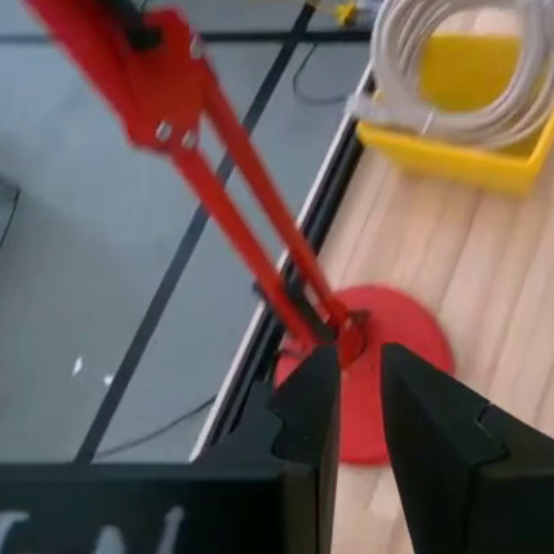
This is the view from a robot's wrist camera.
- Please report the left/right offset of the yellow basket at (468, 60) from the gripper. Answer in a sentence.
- The side-to-side move that centers the gripper on the yellow basket at (468, 60) is 120 mm to the right.
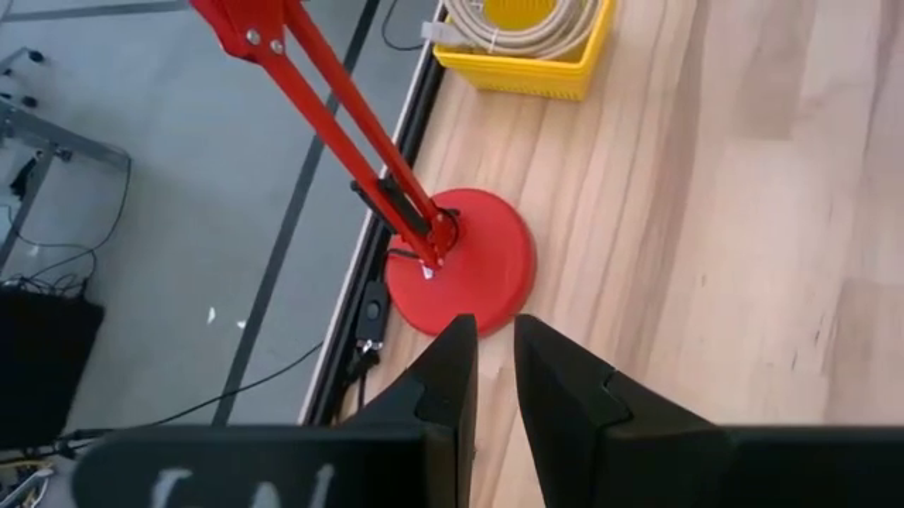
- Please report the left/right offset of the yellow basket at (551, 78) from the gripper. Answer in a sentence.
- The side-to-side move that centers the gripper on the yellow basket at (551, 78) is 74 mm to the right.
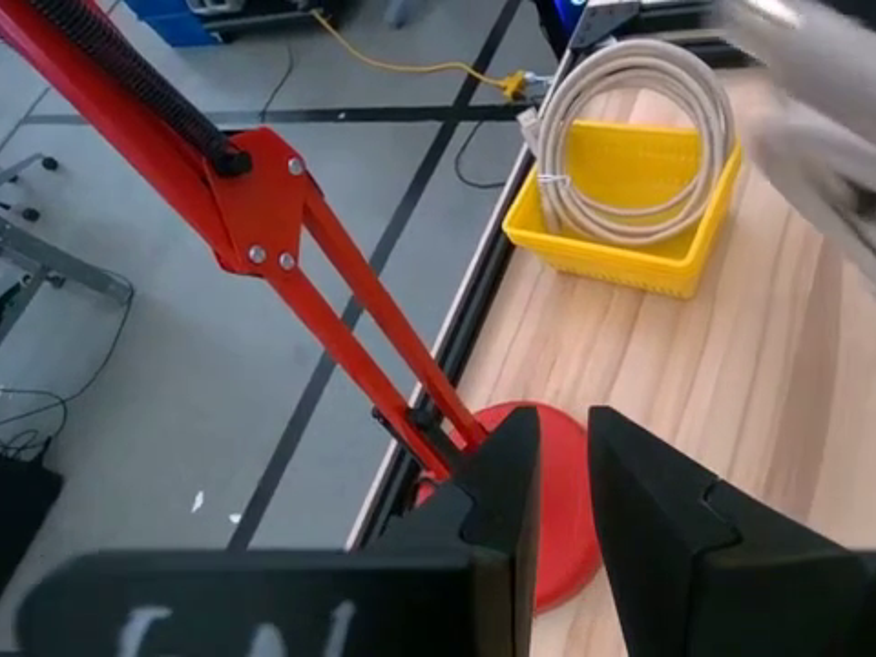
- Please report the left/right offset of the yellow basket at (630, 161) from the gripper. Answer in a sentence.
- The side-to-side move that centers the gripper on the yellow basket at (630, 161) is 83 mm to the right.
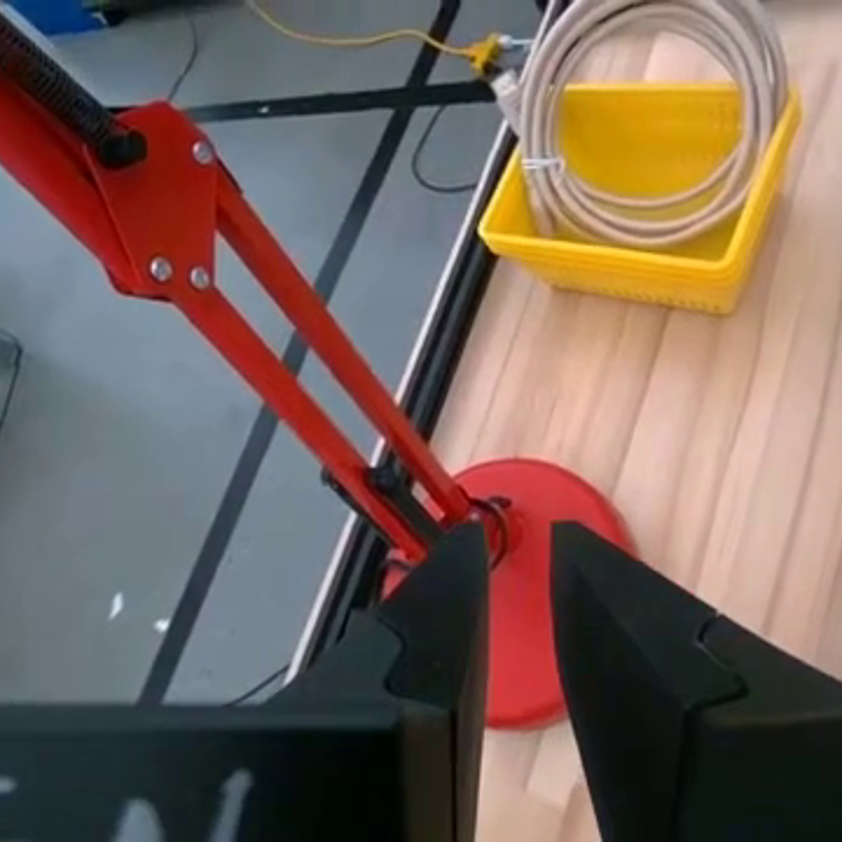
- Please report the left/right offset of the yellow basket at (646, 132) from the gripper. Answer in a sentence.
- The side-to-side move that centers the gripper on the yellow basket at (646, 132) is 104 mm to the right.
